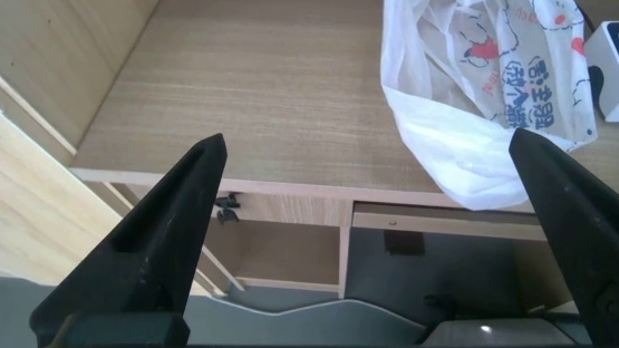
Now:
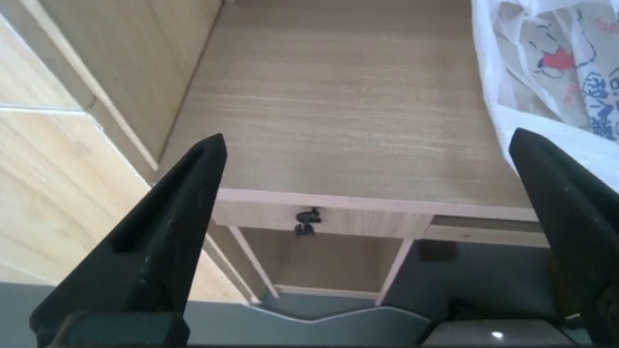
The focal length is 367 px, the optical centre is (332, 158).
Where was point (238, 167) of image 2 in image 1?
[156, 153]
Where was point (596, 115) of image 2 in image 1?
[511, 103]
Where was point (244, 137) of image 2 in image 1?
[164, 124]
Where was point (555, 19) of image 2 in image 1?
[485, 10]
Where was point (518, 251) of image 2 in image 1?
[484, 245]
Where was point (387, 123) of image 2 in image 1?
[306, 110]
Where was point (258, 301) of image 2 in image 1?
[222, 294]
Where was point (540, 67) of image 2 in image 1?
[466, 57]
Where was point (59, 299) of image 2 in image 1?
on the gripper
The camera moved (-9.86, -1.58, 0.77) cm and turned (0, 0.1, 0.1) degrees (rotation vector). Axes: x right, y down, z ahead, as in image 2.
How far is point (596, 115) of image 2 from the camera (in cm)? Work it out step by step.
Same point in image 1: (511, 103)
Lens distortion: small
Without the rotation = (511, 103) rotated by (0, -0.1, -0.1) degrees = (510, 103)
Shift in x = 510 - 596 = -86 px
Pixels from centre = 510 - 332 = 178 px
Depth = (focal length * move right - pixels from centre * move ahead) / shift = (367 * (-9.86) - 178 * 0.77) / (-86) = (-3618.62 - 137.06) / (-86) = -3755.68 / (-86) = 43.7 cm
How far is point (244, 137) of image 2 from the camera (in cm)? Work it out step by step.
Same point in image 1: (164, 124)
Lens distortion: small
Without the rotation = (164, 124) rotated by (0, -0.1, -0.1) degrees = (163, 124)
Shift in x = 163 - 244 = -81 px
Pixels from centre = 163 - 332 = -169 px
Depth = (focal length * move right - pixels from centre * move ahead) / shift = (367 * (-9.86) - (-169) * 0.77) / (-81) = (-3618.62 - (-130.13)) / (-81) = -3488.49 / (-81) = 43.1 cm
